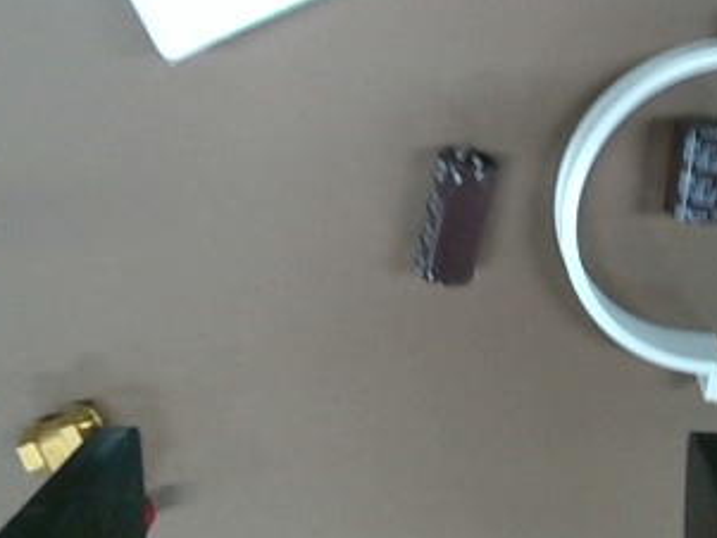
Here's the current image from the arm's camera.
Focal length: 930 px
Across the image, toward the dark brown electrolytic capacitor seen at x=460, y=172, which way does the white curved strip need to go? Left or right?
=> left
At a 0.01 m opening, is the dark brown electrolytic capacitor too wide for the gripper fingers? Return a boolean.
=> true
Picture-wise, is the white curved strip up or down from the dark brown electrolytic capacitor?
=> down
